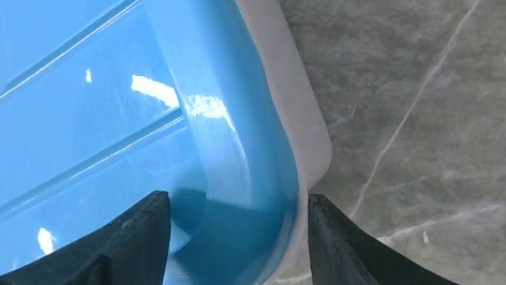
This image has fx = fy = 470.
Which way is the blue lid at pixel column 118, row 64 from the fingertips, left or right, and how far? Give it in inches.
left: 1.7 inches
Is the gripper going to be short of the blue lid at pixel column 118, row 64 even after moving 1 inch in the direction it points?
yep
